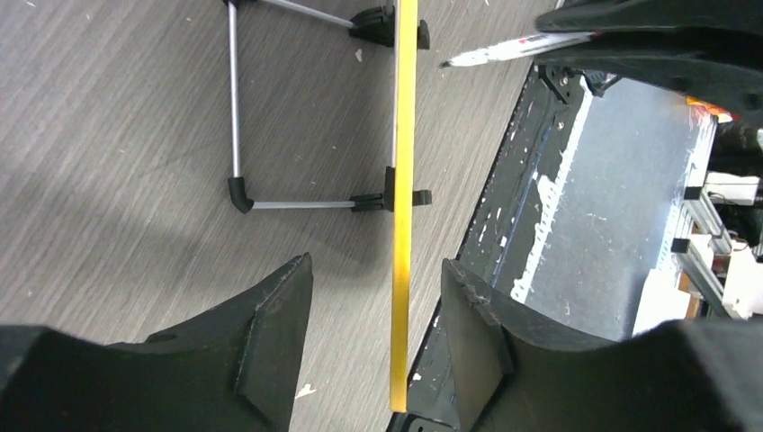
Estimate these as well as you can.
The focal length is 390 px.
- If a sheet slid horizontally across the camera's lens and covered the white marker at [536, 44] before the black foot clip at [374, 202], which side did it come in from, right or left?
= right
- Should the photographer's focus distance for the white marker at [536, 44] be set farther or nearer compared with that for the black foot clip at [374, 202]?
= nearer
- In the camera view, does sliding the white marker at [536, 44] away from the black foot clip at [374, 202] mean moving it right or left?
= right
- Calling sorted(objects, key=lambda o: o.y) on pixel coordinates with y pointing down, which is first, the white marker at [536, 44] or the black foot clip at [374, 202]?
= the white marker
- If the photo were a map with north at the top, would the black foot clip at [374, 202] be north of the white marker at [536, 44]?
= no
